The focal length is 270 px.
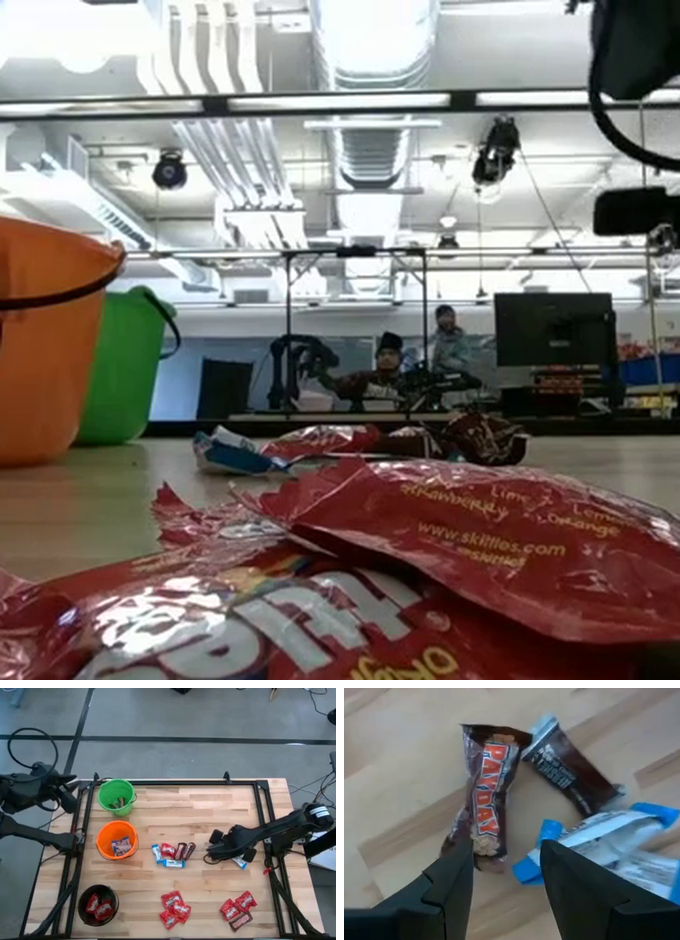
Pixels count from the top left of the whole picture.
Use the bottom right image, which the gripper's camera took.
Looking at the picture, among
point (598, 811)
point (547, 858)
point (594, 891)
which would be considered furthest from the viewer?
point (598, 811)

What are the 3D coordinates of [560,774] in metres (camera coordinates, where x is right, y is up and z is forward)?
(0.029, 0.024, 0.164)

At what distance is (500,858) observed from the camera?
0.156 metres

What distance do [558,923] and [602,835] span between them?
0.236ft

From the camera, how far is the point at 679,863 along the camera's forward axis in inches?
6.62

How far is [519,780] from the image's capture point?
17.6 cm

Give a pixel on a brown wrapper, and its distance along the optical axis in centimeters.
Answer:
[490,809], 14.9 centimeters

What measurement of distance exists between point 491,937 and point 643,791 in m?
0.138

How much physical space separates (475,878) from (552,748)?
0.097 metres

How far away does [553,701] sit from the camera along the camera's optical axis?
0.172 meters

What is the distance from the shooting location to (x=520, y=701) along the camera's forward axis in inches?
6.78

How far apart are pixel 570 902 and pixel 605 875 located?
13 millimetres

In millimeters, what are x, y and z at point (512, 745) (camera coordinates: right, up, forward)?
(0, 37, 147)

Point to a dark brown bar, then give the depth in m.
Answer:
[569,774], 0.162 m

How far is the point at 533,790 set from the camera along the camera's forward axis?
17.6 centimetres

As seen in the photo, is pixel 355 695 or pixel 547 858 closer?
pixel 547 858

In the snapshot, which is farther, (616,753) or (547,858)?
(616,753)

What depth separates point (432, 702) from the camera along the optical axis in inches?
6.79

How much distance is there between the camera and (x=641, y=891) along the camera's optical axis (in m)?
0.068
